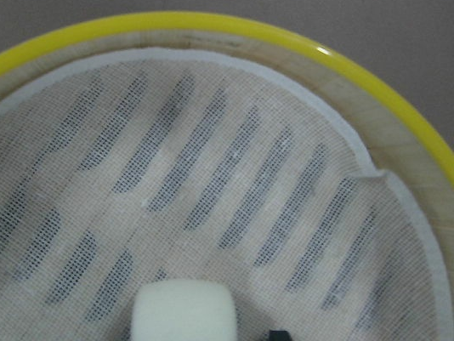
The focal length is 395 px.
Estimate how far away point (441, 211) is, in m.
0.148
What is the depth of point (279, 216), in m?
0.162
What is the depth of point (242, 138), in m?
0.164
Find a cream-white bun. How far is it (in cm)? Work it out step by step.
Pixel: (184, 312)
Edges: (133, 309), (235, 309)
Size in pixels = 235 - 133 = 102 px
Actual size: about 3.3 cm
Depth = focal length * actual size / size in pixels = 395 * 3.3 / 102 = 12.8 cm
